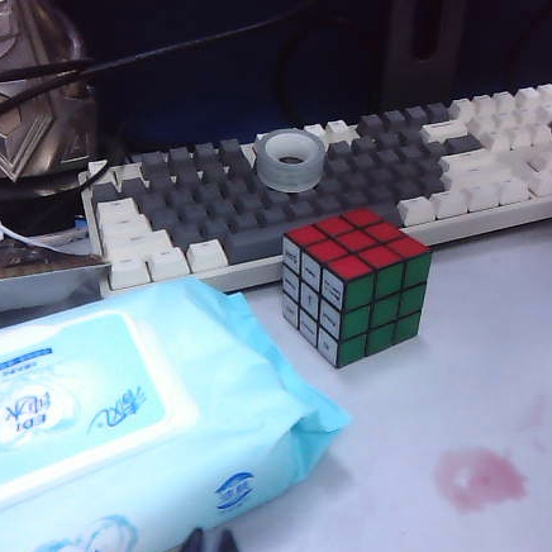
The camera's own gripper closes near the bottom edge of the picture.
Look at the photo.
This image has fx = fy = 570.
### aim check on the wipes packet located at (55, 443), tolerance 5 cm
No.

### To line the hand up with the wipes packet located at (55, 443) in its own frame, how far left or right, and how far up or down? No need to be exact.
7 cm to the left and 6 cm down.

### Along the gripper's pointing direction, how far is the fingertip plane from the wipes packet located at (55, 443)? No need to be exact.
9 cm.

